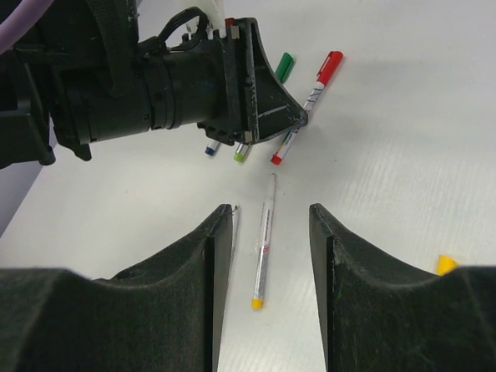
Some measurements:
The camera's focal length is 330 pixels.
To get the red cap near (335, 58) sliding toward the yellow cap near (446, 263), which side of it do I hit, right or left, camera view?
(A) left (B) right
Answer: (A)
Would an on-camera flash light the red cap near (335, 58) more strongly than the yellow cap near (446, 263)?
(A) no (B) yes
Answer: (A)
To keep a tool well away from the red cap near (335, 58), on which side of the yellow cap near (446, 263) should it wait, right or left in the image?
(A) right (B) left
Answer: (A)
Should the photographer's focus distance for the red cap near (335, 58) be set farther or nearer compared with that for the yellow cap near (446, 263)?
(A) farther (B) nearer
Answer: (A)
